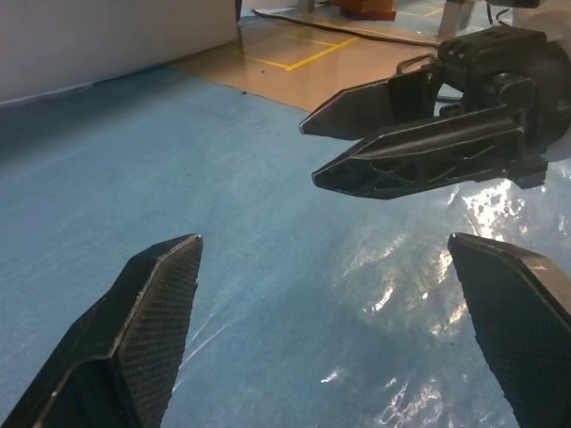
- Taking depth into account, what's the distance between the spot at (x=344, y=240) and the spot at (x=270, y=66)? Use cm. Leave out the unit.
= 38.9
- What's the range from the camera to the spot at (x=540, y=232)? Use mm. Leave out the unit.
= 268
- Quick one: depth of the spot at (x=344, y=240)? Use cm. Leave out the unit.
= 25.6
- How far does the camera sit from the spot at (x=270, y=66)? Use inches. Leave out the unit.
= 21.9
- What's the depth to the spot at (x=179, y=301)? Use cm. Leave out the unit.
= 8.7
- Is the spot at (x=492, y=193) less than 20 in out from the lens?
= yes
